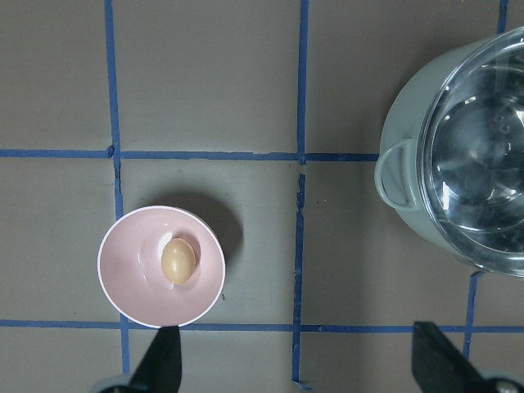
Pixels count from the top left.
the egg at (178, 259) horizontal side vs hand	left
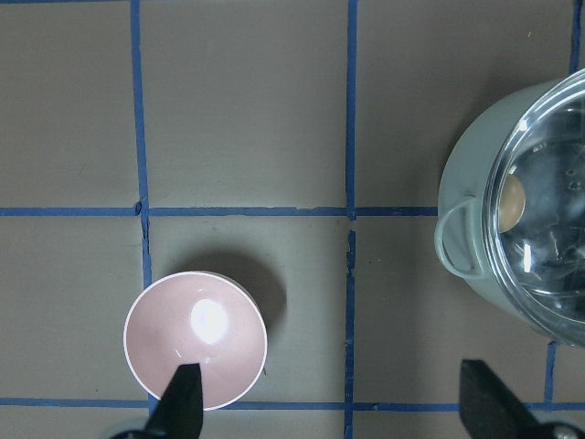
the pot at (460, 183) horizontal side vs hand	right
